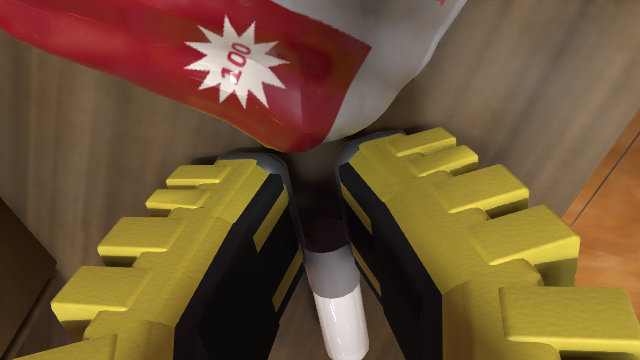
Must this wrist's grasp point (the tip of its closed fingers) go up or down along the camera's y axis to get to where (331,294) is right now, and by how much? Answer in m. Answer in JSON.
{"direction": "down", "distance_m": 0.018}

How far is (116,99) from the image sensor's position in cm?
11.8

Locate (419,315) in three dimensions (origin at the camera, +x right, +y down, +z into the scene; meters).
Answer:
(0.015, 0.021, 0.080)

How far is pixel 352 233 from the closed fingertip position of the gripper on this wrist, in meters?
0.007

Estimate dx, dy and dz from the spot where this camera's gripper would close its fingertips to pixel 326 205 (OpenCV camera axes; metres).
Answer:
(0.002, -0.004, 0.017)

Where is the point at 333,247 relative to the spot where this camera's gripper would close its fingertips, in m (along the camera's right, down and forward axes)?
(0.003, 0.005, 0.007)

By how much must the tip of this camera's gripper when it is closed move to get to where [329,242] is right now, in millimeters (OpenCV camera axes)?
(2, 4, 8)

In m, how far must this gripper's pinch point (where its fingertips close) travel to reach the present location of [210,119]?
0.035

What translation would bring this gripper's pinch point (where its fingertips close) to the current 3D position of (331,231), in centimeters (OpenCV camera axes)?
(0.3, 0.2, 1.2)

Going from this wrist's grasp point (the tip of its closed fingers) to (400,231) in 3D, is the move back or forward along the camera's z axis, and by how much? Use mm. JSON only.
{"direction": "back", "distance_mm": 28}

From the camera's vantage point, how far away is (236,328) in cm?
9.4

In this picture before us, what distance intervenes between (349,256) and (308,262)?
0.033 feet

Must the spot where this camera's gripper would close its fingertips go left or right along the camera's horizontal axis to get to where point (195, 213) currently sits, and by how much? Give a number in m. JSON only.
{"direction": "left", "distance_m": 0.024}

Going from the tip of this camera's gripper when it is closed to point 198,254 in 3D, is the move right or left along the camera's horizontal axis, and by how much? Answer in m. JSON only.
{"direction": "left", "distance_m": 0.021}

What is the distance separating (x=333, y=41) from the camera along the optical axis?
0.246 feet

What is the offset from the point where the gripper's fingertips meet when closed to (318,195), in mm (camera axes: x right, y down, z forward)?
(0, -7, 15)

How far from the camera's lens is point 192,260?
90 millimetres

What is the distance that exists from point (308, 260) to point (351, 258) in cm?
1.0

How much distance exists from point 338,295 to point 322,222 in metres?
0.018

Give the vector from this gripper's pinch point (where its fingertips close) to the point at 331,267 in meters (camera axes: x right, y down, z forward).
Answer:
(0.003, 0.010, 0.008)
